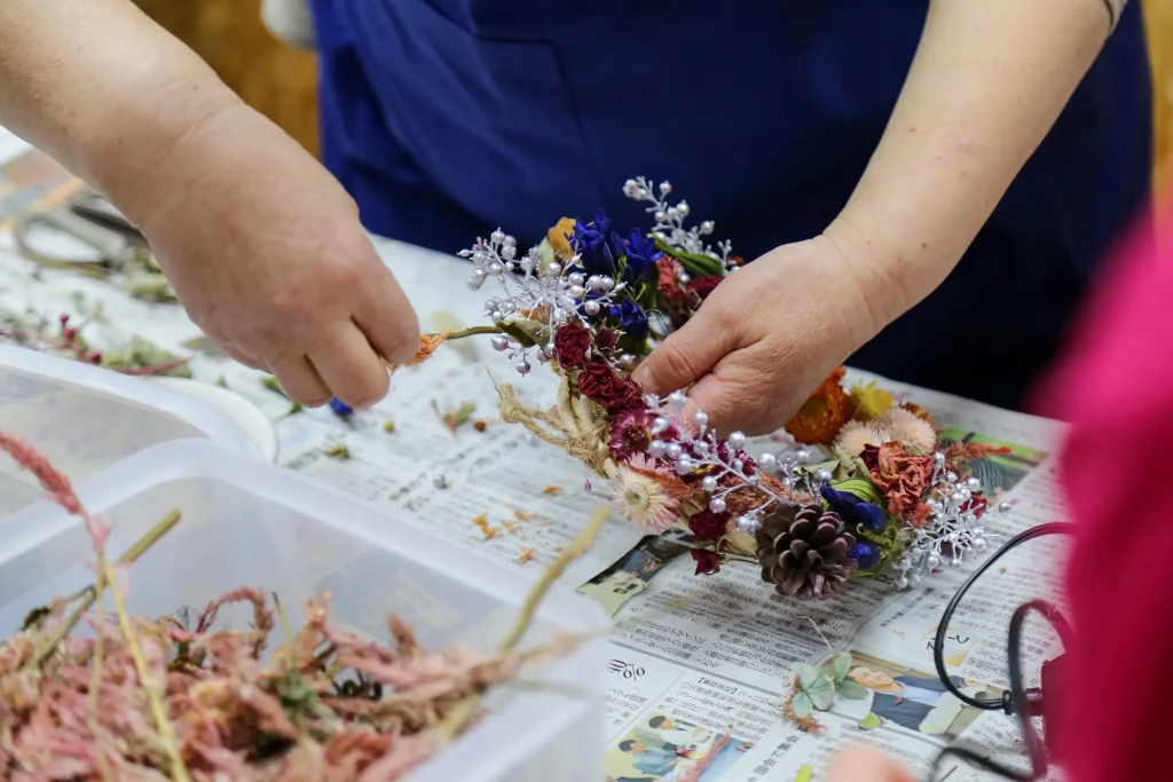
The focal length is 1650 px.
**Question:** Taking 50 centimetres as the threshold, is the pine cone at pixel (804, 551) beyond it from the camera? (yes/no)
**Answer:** yes

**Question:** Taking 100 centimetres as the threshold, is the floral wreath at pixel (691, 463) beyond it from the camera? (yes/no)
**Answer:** no

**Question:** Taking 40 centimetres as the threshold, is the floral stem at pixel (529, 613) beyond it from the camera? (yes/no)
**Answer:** yes

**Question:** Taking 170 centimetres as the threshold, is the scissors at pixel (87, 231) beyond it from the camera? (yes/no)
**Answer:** no

